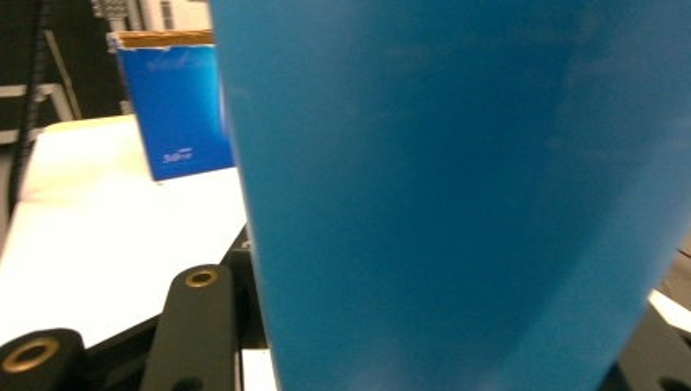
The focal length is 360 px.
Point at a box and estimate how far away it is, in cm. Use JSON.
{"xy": [167, 59], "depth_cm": 39.2}
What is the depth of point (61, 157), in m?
0.493
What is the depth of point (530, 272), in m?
0.052
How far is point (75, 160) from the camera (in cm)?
49.0
